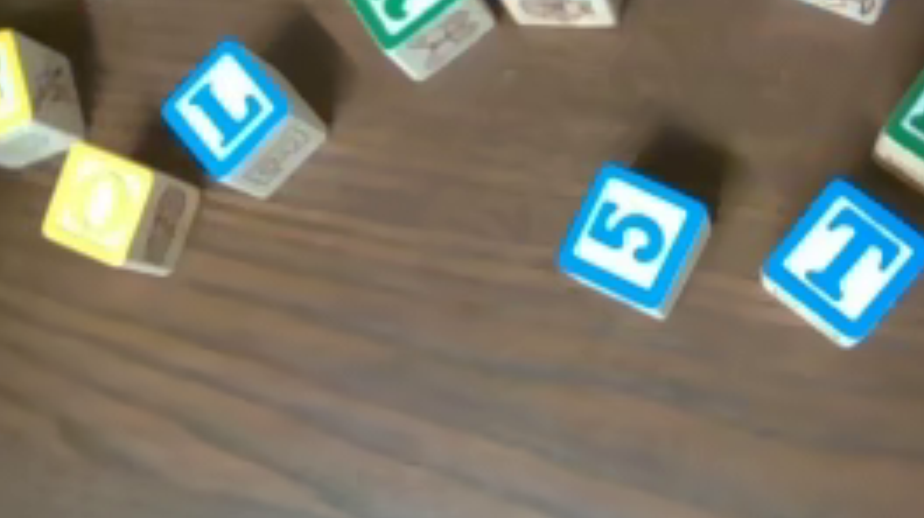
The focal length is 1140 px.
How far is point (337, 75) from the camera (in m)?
0.346
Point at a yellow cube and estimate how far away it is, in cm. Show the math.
Pixel: (124, 208)
Edge pixels: (58, 188), (184, 239)
Apparent span = √((184 − 58)² + (239 − 188)²) = 136 px
Actual span ≈ 3.9 cm
Depth = focal length × actual span ÷ apparent span = 1140 × 3.9 ÷ 136 = 32.7 cm
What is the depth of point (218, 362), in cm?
35.7
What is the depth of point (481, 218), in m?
0.334
